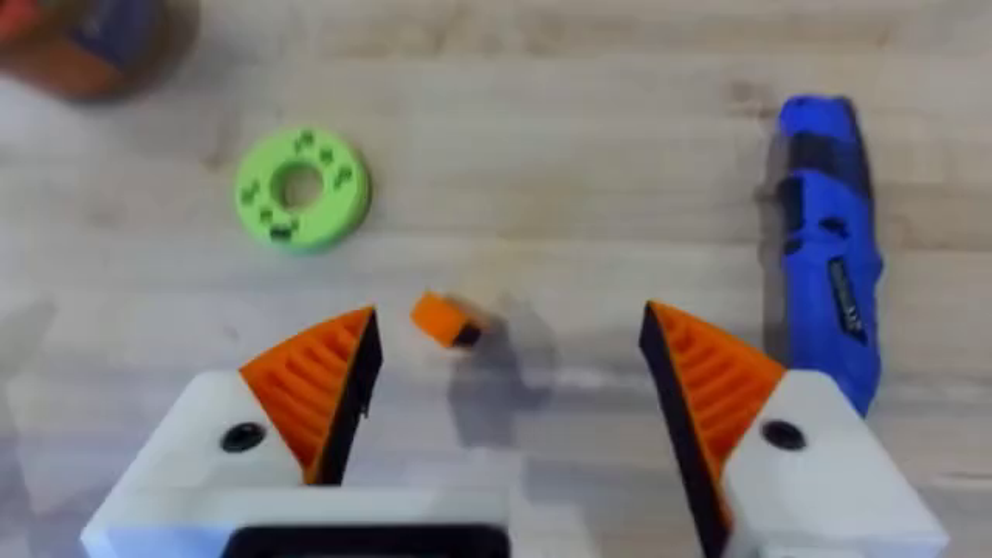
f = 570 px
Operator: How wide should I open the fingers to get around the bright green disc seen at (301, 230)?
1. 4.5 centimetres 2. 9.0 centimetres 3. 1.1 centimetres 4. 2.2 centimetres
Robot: 2
